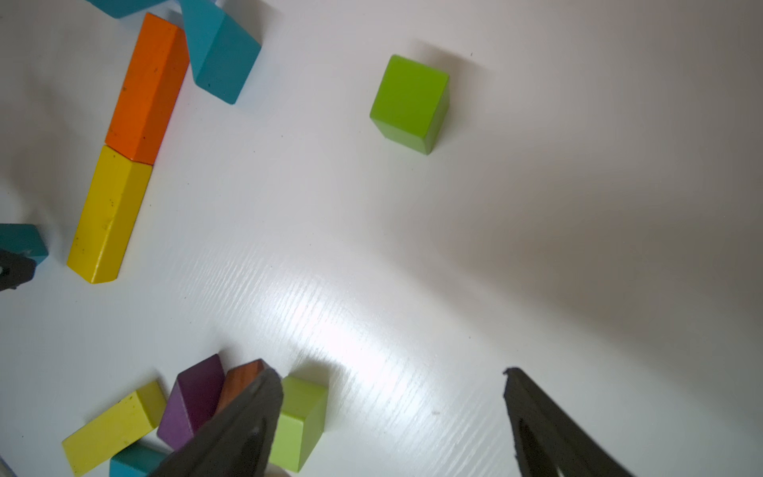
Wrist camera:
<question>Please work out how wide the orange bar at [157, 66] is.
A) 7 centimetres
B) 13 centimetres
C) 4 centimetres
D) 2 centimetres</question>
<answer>C</answer>
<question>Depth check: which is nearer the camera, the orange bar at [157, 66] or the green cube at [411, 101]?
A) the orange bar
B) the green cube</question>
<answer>B</answer>
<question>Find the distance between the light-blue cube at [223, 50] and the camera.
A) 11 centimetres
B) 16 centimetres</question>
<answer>B</answer>
